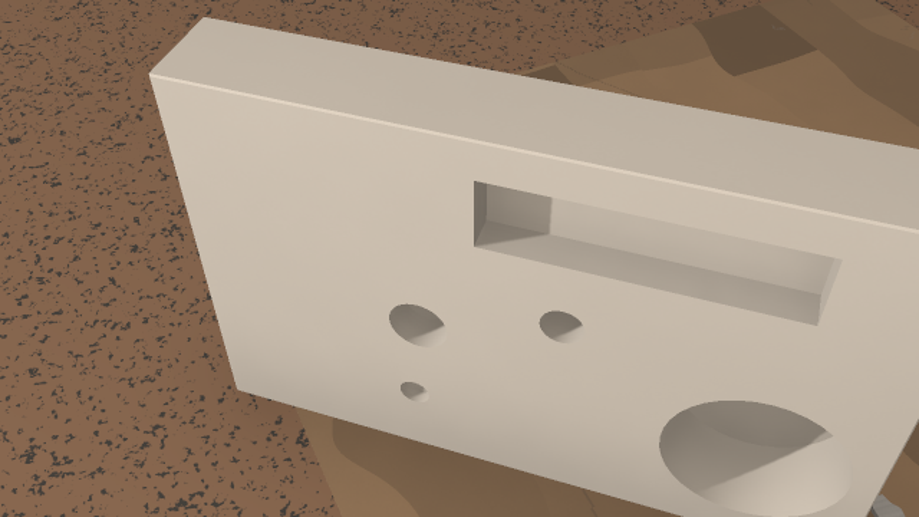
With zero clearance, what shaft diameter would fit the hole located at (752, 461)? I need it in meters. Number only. 0.048
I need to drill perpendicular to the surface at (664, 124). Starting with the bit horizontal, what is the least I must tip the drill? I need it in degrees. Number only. 90
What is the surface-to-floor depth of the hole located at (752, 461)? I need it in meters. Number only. 0.023
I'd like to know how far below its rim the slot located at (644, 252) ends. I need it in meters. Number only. 0.010
